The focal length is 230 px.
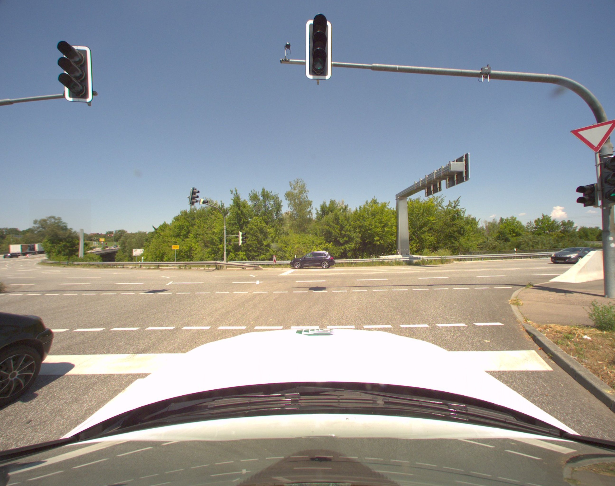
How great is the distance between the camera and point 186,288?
9.56m

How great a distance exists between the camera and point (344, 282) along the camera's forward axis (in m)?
10.2

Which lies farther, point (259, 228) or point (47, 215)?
point (47, 215)

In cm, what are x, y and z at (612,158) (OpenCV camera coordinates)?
(731, -200, 560)

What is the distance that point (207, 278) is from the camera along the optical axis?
13.4 metres

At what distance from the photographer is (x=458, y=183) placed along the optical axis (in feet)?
59.6

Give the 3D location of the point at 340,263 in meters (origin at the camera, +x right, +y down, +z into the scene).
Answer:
(3.16, 2.31, 25.13)

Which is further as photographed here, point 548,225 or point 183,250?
point 548,225

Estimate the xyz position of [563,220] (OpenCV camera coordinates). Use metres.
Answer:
(75.77, -6.30, 69.26)

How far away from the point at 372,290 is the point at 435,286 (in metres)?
2.42

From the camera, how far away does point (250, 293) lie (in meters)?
7.87

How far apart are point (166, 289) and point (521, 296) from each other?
12009mm

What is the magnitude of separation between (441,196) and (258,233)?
2643cm

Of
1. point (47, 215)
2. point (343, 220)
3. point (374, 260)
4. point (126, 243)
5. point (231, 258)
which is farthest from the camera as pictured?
point (126, 243)

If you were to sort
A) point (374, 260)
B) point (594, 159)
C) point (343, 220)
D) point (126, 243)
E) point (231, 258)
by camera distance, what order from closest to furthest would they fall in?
point (594, 159)
point (374, 260)
point (343, 220)
point (231, 258)
point (126, 243)

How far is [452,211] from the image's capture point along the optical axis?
102 ft

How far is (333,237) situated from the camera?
27.2 metres

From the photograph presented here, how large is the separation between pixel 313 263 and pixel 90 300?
16496mm

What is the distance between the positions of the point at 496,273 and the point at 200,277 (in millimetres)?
17133

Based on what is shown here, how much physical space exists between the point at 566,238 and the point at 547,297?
3605 inches

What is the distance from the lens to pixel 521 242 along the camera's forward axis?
74666mm

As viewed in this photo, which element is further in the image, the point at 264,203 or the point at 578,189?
the point at 264,203

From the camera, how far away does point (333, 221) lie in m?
27.7
